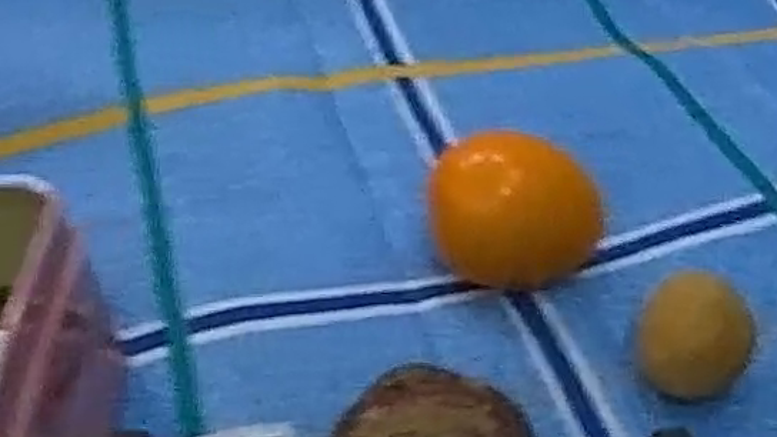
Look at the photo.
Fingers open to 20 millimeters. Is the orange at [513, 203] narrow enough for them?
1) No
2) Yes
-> 1) No
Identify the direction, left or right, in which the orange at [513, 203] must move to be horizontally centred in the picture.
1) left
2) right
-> 1) left
